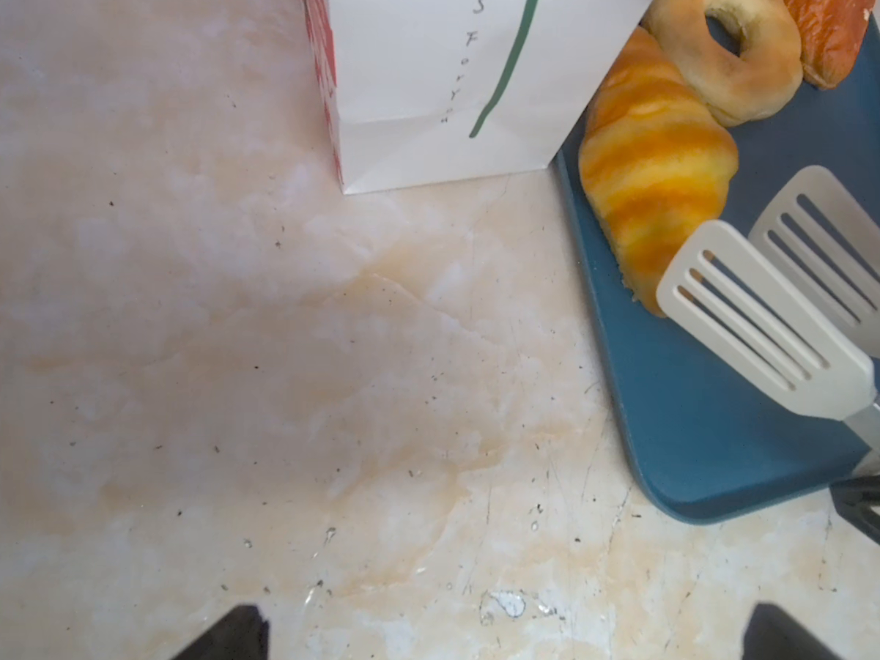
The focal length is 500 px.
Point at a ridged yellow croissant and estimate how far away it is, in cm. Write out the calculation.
Pixel: (657, 160)
Edge pixels: (585, 135), (721, 212)
Size in the image = √((721 − 585)² + (212 − 135)²) = 156 px
Real size ≈ 7.6 cm
Distance from the camera = focal length × real size / size in the image = 500 × 7.6 / 156 = 24.4 cm
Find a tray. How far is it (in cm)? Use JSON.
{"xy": [721, 453], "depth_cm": 26.3}
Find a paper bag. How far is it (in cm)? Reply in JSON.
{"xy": [472, 22], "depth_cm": 16.0}
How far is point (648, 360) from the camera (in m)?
0.262
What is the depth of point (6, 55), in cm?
21.1
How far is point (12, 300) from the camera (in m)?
0.194
